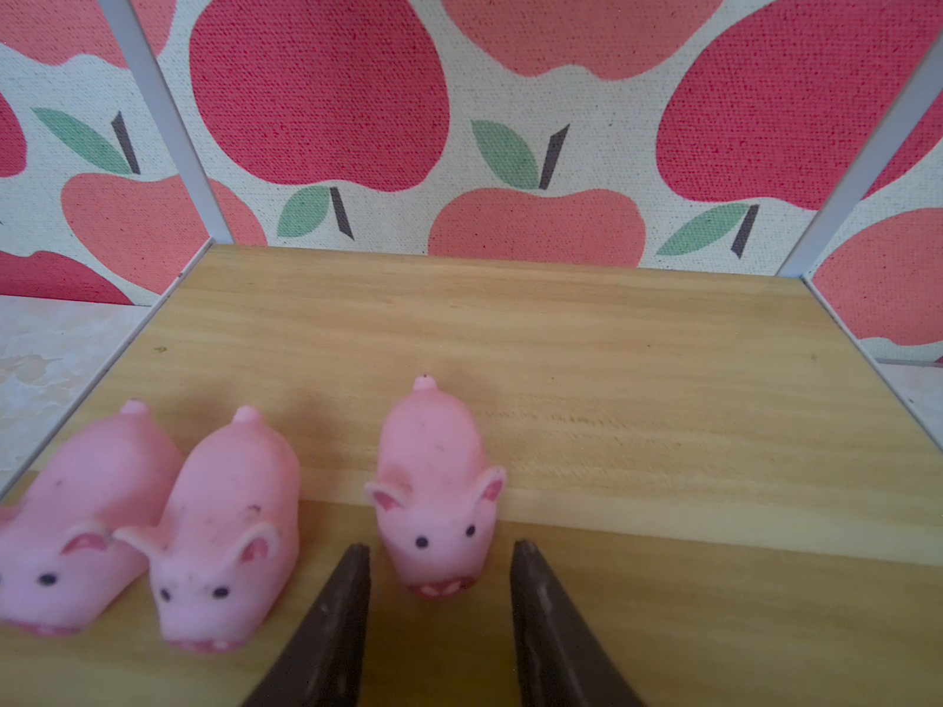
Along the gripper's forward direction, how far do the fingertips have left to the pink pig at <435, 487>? 0.2 inches
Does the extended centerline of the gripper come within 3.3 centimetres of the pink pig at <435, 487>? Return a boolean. true
